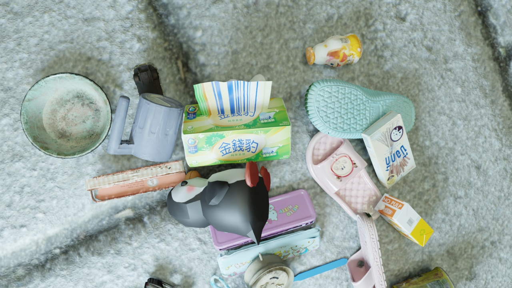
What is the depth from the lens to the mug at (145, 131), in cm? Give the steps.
Opposite edges: (155, 93), (142, 159)
Actual size across the line of sight ≈ 12.0 cm
Size in the image = √((155 − 142)² + (159 − 93)²) = 67 px
Focal length ≈ 370 px
Depth = focal length × actual size ÷ size in the image = 370 × 12.0 ÷ 67 = 66.3 cm
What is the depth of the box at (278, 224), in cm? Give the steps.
Opposite edges: (214, 247), (316, 215)
Actual size across the line of sight ≈ 21.2 cm
Size in the image = √((316 − 214)² + (247 − 215)²) = 107 px
Depth = focal length × actual size ÷ size in the image = 370 × 21.2 ÷ 107 = 73.3 cm
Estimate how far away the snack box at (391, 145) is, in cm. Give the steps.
Opposite edges: (379, 119), (400, 178)
Actual size across the line of sight ≈ 12.9 cm
Size in the image = √((400 − 379)² + (178 − 119)²) = 63 px
Depth = focal length × actual size ÷ size in the image = 370 × 12.9 ÷ 63 = 75.8 cm
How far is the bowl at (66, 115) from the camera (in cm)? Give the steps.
Opposite edges: (20, 115), (111, 115)
Actual size across the line of sight ≈ 17.1 cm
Size in the image = 111 − 20 = 91 px
Depth = focal length × actual size ÷ size in the image = 370 × 17.1 ÷ 91 = 69.5 cm
